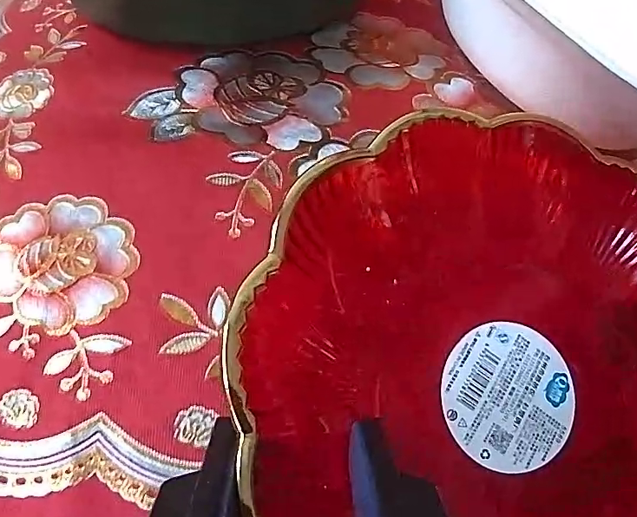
Q1. Tell me how far into the scene the red plate at (475, 279) sits, measured from the camera. Answer in cm. Tell me briefly. (Use None if it's out of view.)
A1. Looking through the camera, the red plate at (475, 279) is about 15.2 cm away.

Q2. What depth does the camera see the surface at (454, 59) at (cm)? Tell me briefly.
A2. From the viewpoint of this photo, the surface at (454, 59) is 21.6 cm away.

